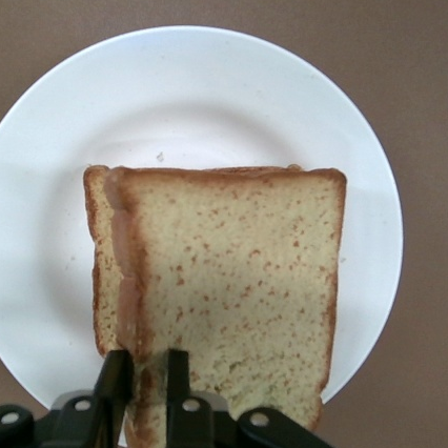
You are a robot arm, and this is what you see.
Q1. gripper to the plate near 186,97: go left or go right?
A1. Right.

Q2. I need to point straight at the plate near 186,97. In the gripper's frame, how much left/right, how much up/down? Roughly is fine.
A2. 0.02 m right; 0.12 m up.

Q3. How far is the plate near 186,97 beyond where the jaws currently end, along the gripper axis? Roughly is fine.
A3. Roughly 0.06 m.

